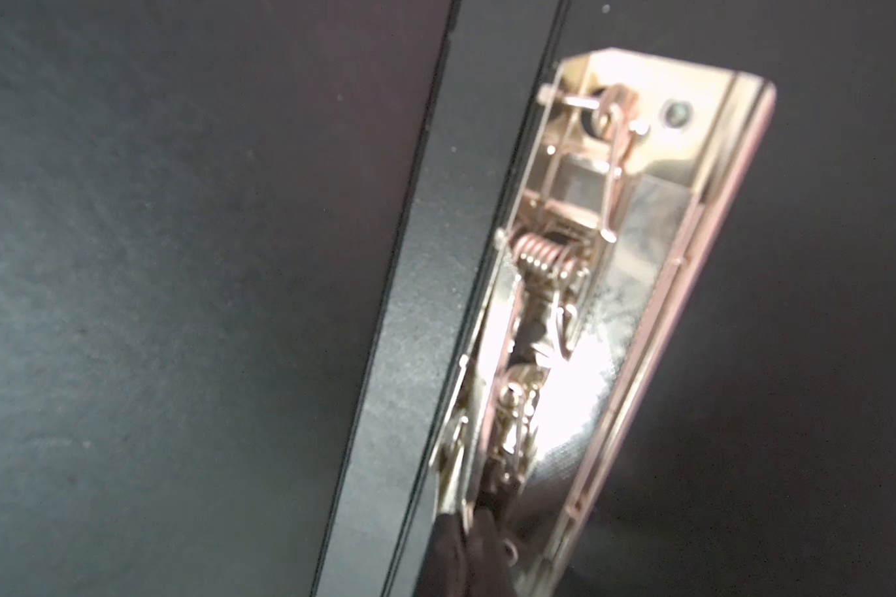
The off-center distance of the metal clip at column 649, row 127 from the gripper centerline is 3 centimeters right.
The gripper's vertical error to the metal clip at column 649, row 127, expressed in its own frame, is 8 centimeters up.
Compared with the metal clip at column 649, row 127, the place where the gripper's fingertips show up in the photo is lower.
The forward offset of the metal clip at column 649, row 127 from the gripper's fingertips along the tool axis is 1 centimeter.
